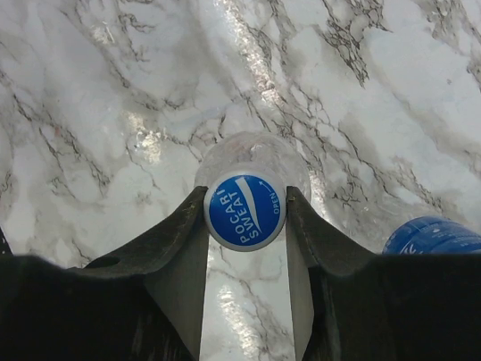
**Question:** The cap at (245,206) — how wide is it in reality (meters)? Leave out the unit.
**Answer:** 0.028

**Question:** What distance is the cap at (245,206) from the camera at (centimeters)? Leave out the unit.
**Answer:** 11.9

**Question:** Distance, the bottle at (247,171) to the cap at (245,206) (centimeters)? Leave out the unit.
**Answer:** 1.2

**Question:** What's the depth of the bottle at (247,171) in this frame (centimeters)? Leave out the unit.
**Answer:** 11.7

